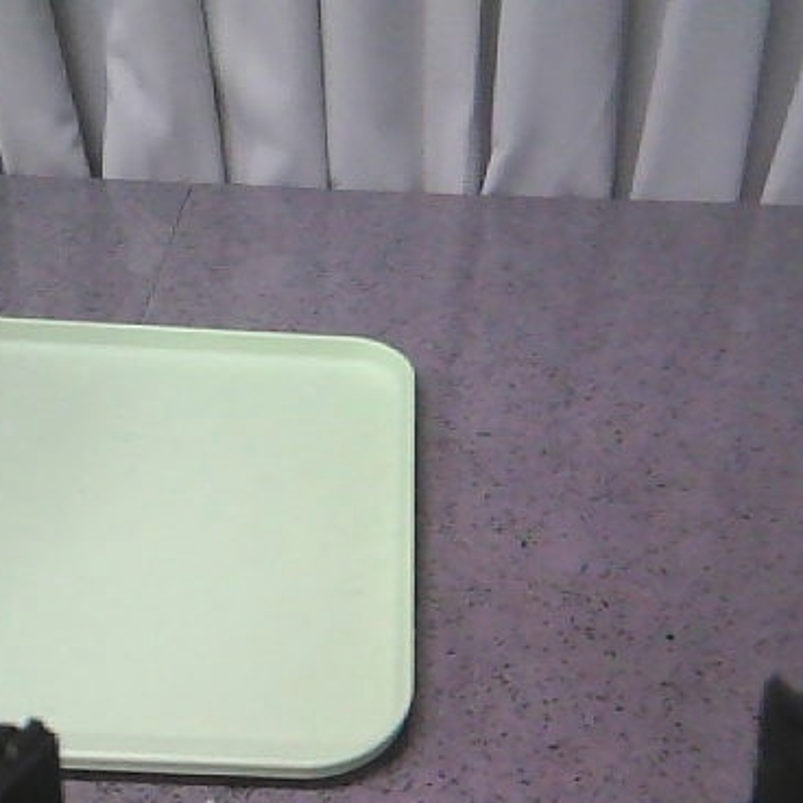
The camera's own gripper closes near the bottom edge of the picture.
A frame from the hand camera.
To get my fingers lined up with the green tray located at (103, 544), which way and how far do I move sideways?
left by 11.2 centimetres
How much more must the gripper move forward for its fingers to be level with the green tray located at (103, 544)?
28.5 centimetres
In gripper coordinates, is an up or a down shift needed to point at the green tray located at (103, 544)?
down
